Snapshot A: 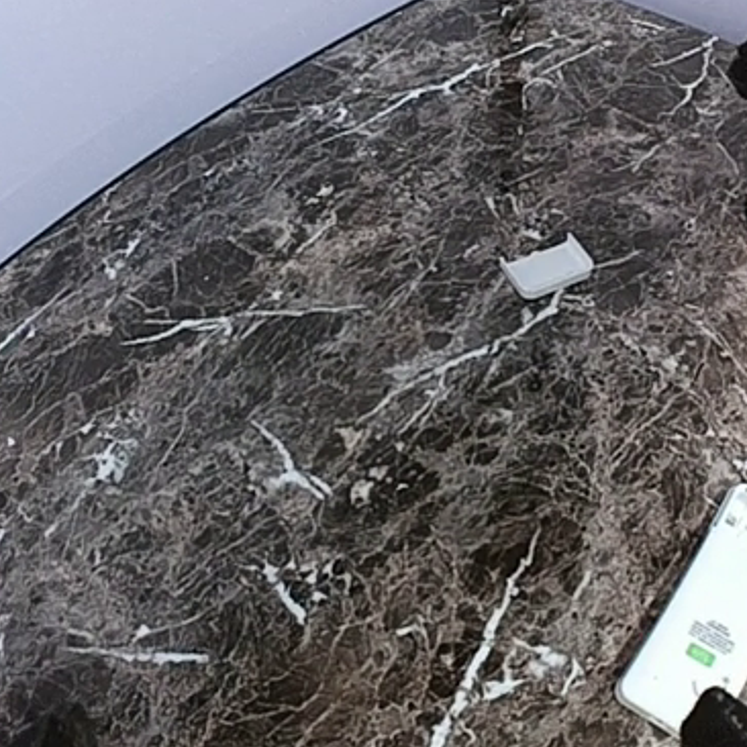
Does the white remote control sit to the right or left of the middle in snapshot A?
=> right
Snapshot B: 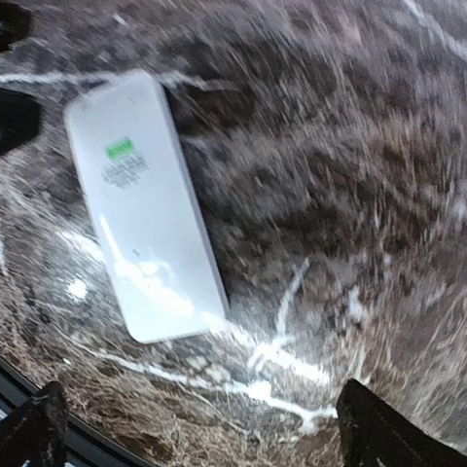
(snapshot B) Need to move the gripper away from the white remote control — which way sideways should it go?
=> right
